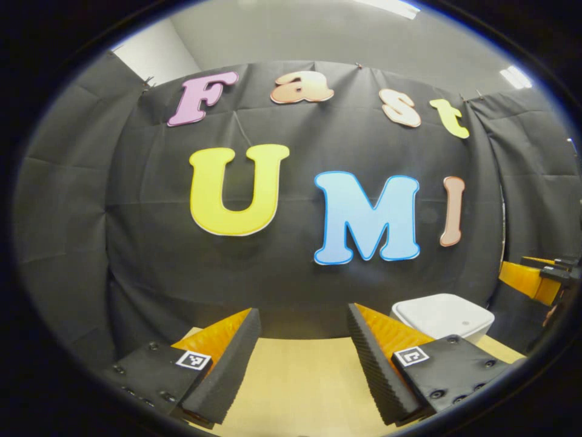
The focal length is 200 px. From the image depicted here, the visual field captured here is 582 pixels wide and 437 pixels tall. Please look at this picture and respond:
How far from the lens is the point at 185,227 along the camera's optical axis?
627mm

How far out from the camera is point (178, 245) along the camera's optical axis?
2.046 ft

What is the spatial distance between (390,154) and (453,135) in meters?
0.461

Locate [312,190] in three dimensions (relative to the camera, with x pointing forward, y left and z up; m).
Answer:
(0.628, -0.070, 0.105)

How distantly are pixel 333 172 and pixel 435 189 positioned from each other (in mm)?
429

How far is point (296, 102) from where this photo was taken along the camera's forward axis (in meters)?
0.660

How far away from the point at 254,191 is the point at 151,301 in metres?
0.718

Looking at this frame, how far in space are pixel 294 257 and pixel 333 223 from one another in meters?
0.173

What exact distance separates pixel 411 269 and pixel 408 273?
0.021 metres

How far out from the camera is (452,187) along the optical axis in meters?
0.594

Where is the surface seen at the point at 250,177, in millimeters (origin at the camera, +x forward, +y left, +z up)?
(637, 138, 158)

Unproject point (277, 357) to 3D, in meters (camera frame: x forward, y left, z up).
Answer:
(0.493, 0.054, -0.529)

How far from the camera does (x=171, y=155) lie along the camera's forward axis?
25.72 inches

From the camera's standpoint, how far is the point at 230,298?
2.001ft

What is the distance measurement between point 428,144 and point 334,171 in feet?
1.560

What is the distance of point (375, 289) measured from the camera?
59.2 centimetres

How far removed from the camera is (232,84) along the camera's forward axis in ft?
2.225

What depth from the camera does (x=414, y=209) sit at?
0.603m
